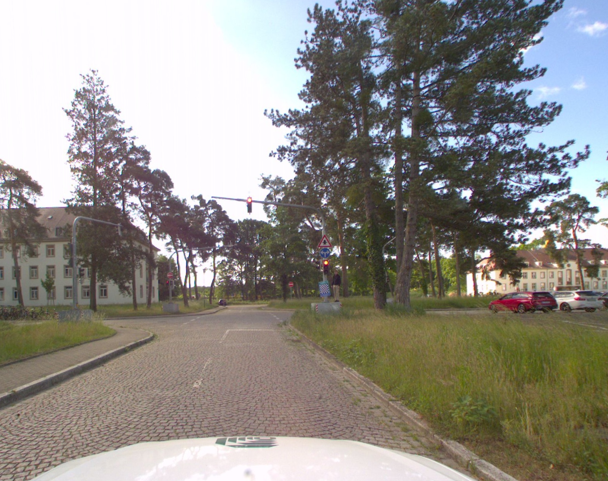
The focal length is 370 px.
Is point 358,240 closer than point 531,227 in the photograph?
No

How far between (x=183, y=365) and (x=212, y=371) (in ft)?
3.96

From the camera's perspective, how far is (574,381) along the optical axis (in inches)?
219

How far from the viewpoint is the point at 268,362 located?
330 inches

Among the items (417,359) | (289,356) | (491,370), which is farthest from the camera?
(289,356)

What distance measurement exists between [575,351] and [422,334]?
2.08 m

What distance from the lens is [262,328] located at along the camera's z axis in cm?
1791

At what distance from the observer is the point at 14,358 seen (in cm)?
771

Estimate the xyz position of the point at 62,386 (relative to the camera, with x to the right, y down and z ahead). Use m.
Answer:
(-4.73, 2.76, 6.25)

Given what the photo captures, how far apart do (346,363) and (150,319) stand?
24.2 m

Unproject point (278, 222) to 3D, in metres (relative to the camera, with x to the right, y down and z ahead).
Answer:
(-3.82, -2.36, 51.58)

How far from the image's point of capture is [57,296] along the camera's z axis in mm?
54964

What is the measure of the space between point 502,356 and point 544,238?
94645 mm

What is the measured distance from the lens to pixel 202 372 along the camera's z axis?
7027 mm

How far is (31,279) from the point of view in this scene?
54.7m

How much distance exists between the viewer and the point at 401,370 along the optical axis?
6.29 m

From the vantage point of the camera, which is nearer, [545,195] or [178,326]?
[178,326]

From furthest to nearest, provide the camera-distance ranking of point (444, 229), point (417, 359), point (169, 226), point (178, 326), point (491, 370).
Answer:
point (169, 226) → point (444, 229) → point (178, 326) → point (417, 359) → point (491, 370)

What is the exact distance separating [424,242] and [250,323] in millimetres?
61055

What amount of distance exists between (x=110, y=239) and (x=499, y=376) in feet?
117

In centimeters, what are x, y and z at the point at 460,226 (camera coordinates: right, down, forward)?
(930, -68, 2522)

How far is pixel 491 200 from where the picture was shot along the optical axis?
73.3 ft

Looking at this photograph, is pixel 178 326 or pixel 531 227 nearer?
pixel 178 326
